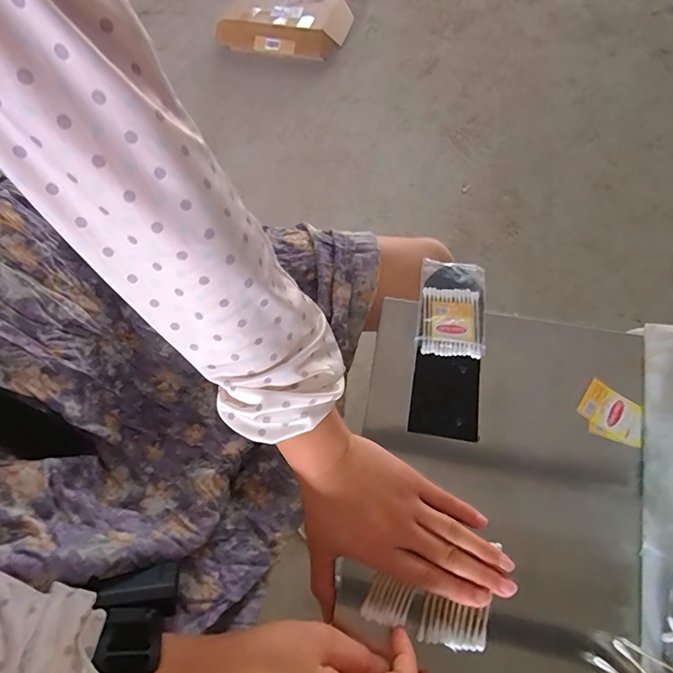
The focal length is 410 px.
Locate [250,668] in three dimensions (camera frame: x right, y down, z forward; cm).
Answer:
(-5.1, 19.6, 24.3)

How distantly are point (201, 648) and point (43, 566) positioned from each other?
11.9cm

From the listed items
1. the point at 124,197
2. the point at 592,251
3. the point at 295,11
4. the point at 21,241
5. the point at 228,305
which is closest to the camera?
the point at 124,197

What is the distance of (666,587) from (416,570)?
17.5cm

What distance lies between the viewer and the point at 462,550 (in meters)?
0.306

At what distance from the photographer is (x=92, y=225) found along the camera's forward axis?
0.188 metres

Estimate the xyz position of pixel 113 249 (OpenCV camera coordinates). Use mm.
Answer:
(-106, -41, 195)

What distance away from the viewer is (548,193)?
45.26 inches

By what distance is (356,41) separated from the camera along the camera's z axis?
5.077 feet

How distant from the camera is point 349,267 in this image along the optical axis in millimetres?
443

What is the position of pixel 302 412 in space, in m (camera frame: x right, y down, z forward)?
(-0.021, 0.048, 0.260)

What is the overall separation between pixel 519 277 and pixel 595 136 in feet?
1.916

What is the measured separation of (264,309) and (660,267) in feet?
4.257

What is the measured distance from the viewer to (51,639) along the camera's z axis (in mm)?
225

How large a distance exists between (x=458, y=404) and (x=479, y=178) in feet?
3.491

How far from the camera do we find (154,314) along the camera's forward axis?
0.221 m

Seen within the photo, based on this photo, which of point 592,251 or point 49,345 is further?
point 592,251

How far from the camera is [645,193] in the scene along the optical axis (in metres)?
1.188

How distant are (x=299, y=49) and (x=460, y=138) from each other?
667mm

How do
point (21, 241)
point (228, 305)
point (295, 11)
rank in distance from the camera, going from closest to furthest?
point (228, 305), point (21, 241), point (295, 11)

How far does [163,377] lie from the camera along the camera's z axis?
0.382 m

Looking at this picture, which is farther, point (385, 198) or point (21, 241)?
point (385, 198)

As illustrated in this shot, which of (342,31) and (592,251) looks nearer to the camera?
(592,251)
